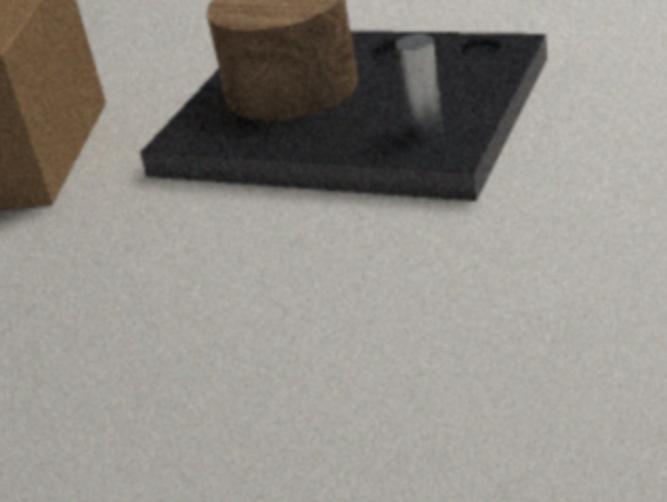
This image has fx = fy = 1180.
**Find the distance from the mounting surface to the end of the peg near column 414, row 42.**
approx. 30 mm

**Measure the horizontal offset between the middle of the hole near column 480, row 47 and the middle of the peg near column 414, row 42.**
approx. 58 mm

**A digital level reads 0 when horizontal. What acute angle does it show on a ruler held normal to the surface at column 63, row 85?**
approx. 0 deg

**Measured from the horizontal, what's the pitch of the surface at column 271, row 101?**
approx. 90 deg

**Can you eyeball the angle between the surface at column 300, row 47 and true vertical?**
approx. 0 deg

